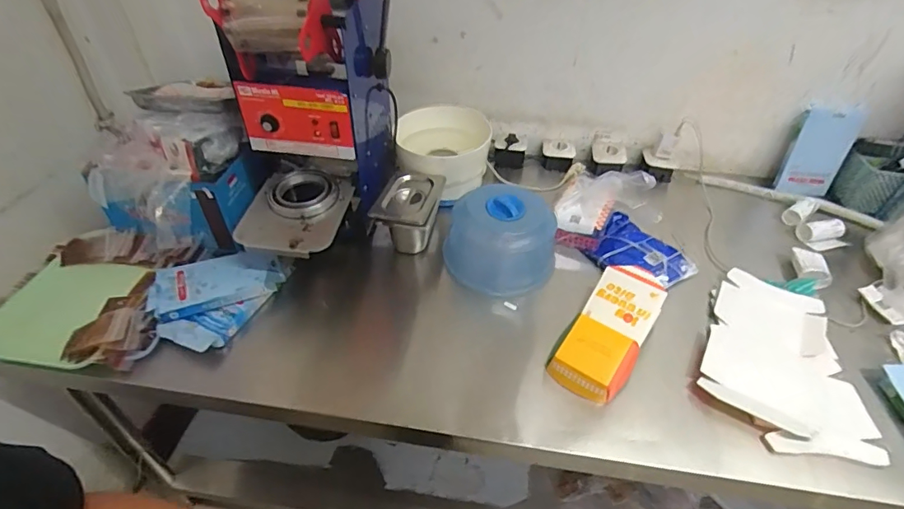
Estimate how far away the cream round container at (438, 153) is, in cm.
111.3
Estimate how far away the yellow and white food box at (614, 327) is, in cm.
80.9
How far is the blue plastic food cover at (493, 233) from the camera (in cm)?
93.2
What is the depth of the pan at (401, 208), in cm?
99.9
